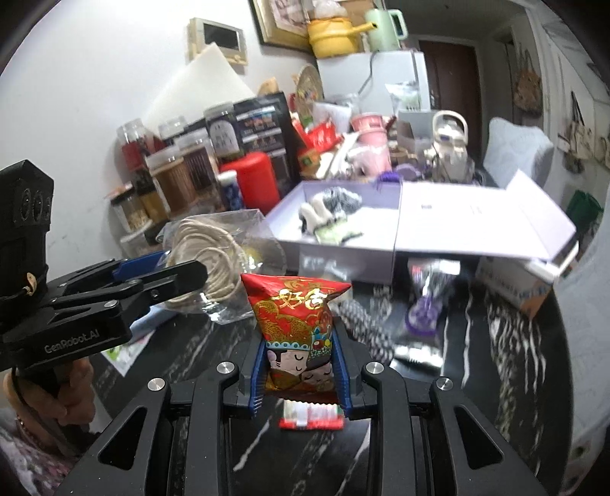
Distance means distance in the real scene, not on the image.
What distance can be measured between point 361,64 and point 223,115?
33.74 inches

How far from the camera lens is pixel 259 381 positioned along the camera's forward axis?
0.255 feet

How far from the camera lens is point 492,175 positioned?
57.1cm

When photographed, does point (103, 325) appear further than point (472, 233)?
No

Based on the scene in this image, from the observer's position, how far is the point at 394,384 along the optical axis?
0.216ft

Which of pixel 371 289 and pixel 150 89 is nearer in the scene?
pixel 371 289

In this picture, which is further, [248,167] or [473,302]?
[248,167]

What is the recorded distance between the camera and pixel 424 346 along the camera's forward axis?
203 millimetres

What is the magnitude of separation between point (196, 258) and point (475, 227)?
1.077ft

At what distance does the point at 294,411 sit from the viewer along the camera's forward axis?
0.189m

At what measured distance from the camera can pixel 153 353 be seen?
27.7 cm

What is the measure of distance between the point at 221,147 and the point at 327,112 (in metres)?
0.374

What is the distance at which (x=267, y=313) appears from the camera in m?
0.094

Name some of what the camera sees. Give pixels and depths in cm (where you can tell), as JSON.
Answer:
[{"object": "cardboard box", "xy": [514, 282]}, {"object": "purple packet", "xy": [427, 313], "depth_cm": 20.9}, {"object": "red snack packet", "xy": [296, 317], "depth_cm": 9.2}, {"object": "checkered scrunchie", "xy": [366, 324], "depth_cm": 23.6}]

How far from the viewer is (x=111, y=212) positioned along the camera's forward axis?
1.147ft

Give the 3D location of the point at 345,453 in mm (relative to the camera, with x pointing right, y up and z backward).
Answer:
(40, -172, -155)

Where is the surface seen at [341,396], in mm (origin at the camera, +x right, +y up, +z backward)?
(14, -48, -73)

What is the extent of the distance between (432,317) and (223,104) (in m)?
0.452
